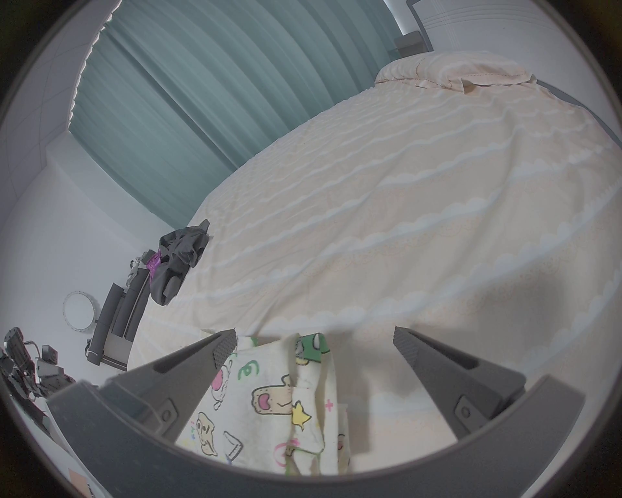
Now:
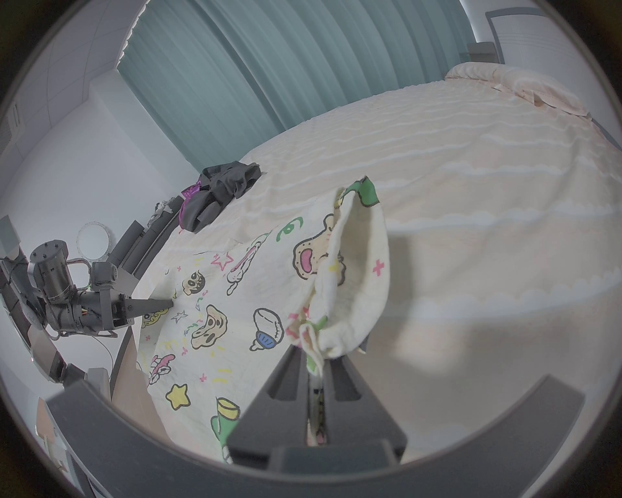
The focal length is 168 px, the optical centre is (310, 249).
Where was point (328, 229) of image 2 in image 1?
moved
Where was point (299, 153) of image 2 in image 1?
[236, 213]
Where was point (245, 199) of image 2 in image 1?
[197, 273]
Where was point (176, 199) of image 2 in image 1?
[148, 254]
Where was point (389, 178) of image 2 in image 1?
[286, 263]
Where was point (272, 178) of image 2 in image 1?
[213, 250]
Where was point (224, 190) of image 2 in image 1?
[180, 261]
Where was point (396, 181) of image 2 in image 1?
[290, 268]
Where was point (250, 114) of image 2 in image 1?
[200, 159]
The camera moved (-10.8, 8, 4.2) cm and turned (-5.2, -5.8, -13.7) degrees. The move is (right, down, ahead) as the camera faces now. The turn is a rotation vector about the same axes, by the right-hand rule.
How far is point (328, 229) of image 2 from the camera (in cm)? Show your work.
Same point in image 1: it moved, so can't triangulate
Estimated depth ≈ 8.8 cm
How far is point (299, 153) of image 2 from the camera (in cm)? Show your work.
Same point in image 1: (236, 213)
Lens distortion: too large to triangulate
Estimated depth ≈ 44.3 cm
